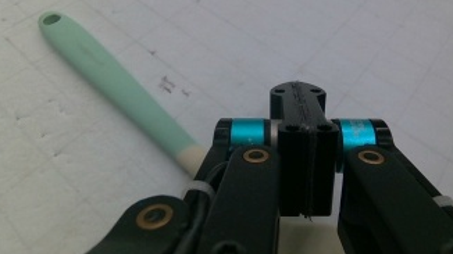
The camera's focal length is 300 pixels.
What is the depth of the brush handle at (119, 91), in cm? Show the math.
Actual size ≈ 1.5 cm
Opposite edges: (111, 101), (134, 77)
Size in the image = sqrt((134 - 111)^2 + (101 - 77)^2) = 33 px
Depth = focal length * actual size / size in the image = 300 * 1.5 / 33 = 13.6 cm
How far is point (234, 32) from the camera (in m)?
0.155
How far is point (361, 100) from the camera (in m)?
0.135
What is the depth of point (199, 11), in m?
0.162
